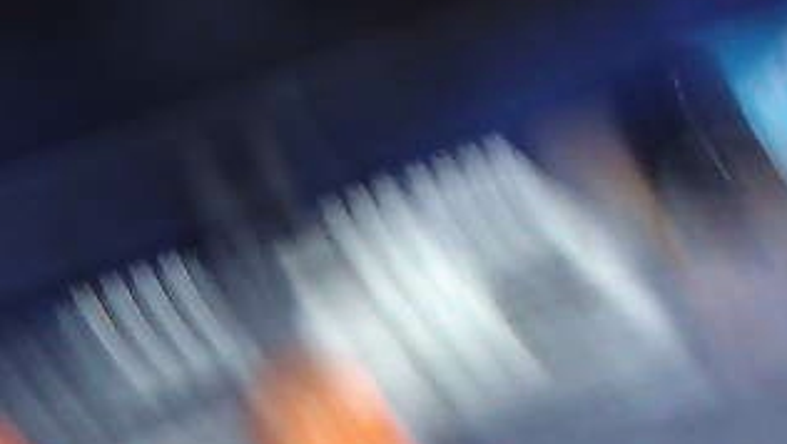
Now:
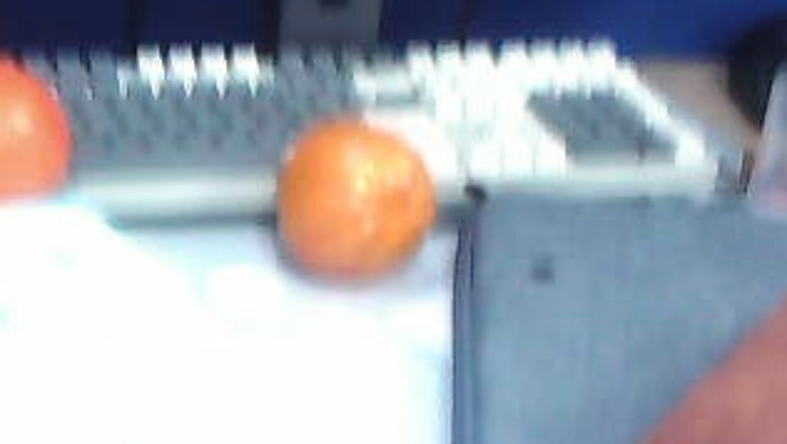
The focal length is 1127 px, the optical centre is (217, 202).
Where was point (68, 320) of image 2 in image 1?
out of view
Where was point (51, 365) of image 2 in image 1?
out of view
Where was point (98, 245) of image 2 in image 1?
out of view
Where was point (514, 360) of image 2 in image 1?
out of view
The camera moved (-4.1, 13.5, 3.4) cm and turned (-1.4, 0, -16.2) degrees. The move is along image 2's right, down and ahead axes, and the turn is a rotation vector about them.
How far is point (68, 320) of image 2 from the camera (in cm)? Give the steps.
In image 1: out of view, so can't triangulate
Depth by eye ≈ 41.8 cm
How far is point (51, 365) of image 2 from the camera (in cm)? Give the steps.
In image 1: out of view, so can't triangulate
Depth by eye ≈ 39.0 cm
